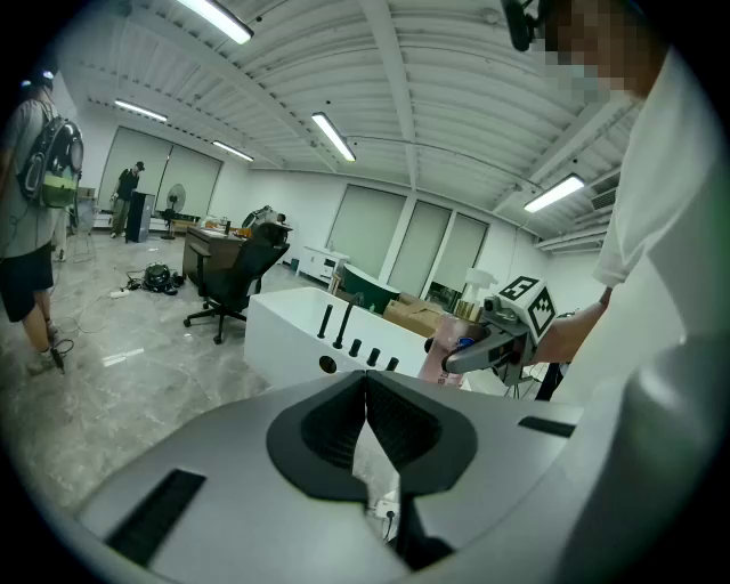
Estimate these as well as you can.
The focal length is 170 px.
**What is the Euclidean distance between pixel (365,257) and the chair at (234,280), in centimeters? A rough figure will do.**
310 centimeters.

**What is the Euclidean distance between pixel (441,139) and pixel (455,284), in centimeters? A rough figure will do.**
269 centimeters.

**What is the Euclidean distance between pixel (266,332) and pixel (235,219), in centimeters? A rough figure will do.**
619 centimeters.

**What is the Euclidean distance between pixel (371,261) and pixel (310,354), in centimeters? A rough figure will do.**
322 centimeters.

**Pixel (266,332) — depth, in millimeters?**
1007 millimeters.

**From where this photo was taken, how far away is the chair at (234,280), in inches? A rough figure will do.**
43 inches.

